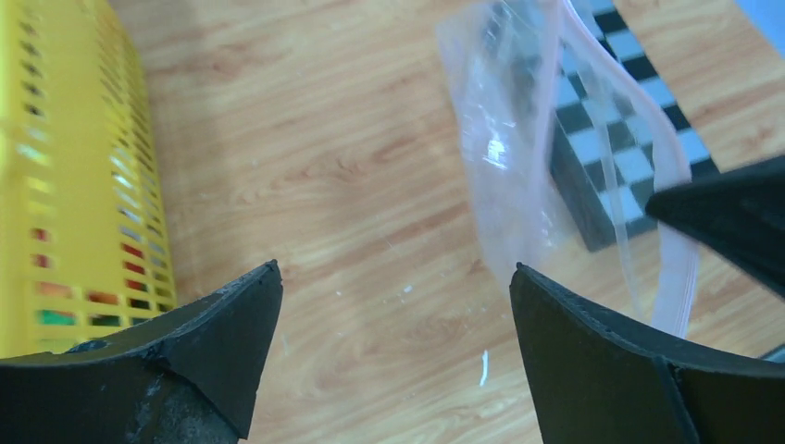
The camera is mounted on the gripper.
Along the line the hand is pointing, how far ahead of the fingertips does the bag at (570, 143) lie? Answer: About 10.1 in along the axis.
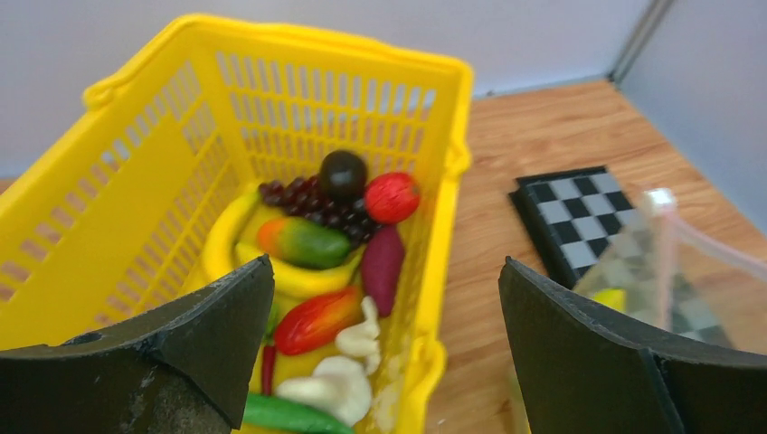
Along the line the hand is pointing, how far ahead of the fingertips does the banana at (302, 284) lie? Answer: About 6.0 in along the axis.
